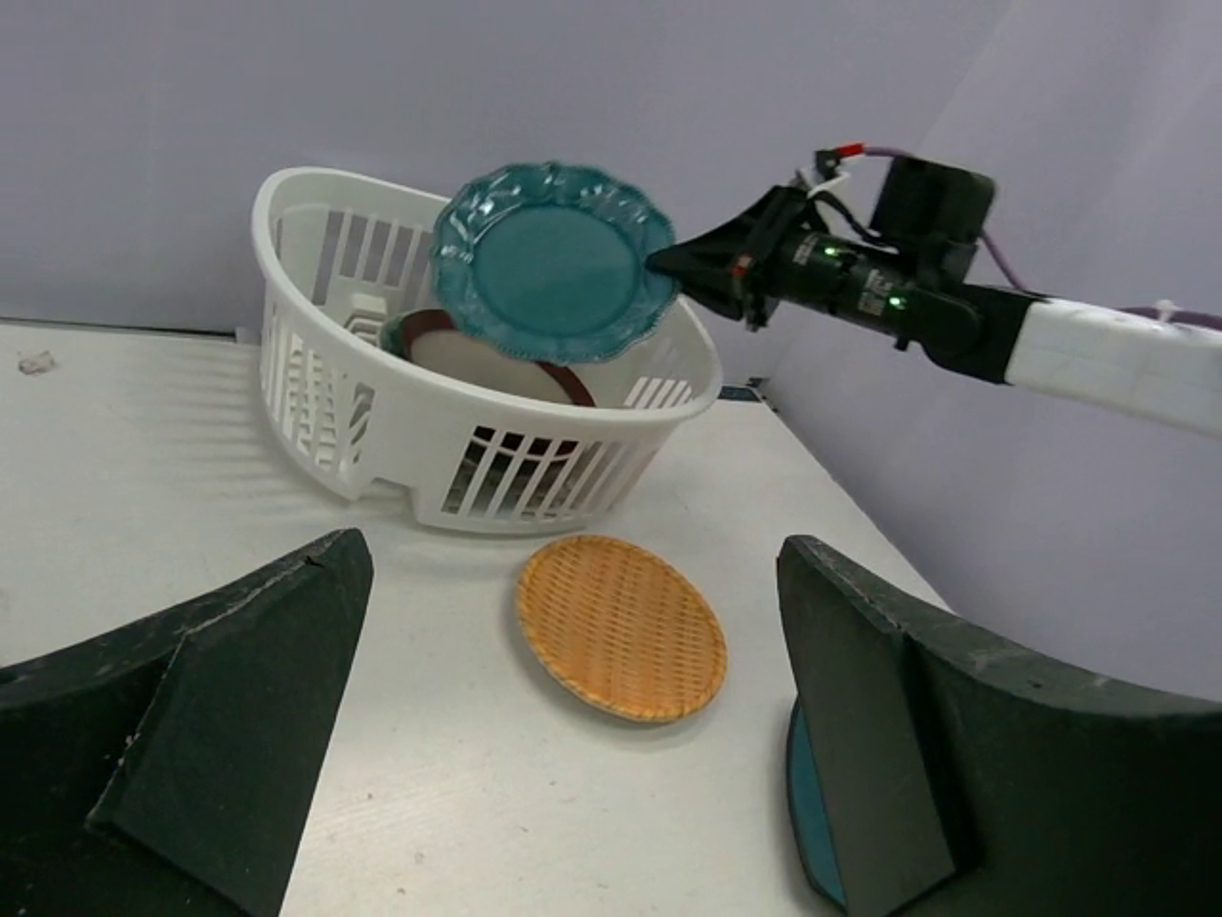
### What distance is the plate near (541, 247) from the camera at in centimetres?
62.2 centimeters.

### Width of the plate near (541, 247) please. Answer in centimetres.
17.3 centimeters.

